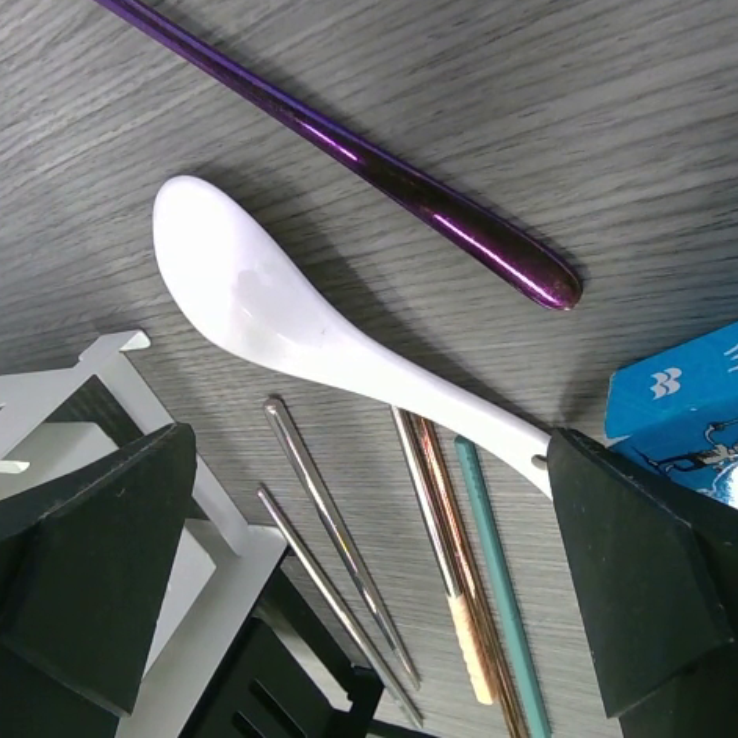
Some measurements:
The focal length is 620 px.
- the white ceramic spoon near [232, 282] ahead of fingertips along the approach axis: 2.3 centimeters
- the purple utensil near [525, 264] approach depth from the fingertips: 1.3 centimeters
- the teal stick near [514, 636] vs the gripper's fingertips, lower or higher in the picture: lower
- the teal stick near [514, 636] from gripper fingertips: 12.0 centimeters
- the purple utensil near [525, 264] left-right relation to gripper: right
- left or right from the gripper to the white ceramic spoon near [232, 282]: left
